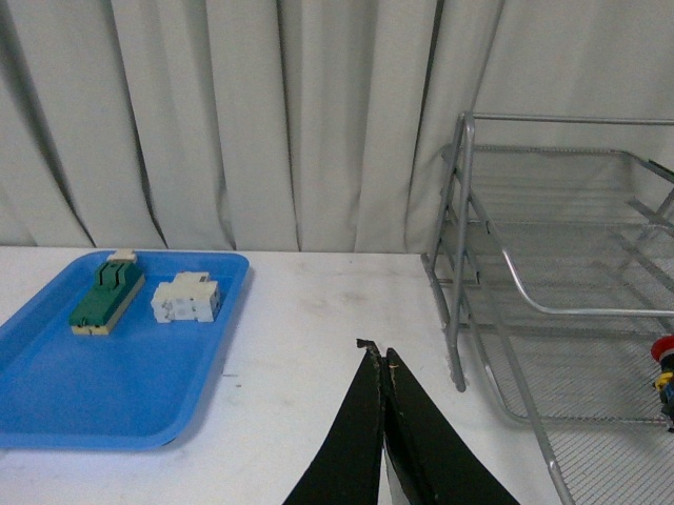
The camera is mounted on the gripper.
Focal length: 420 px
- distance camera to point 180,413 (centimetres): 39.8
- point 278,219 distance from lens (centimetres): 67.3
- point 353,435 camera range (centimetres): 7.0
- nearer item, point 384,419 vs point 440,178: point 384,419
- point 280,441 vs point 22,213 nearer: point 280,441
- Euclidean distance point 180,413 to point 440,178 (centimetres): 45.8
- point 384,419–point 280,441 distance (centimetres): 36.5
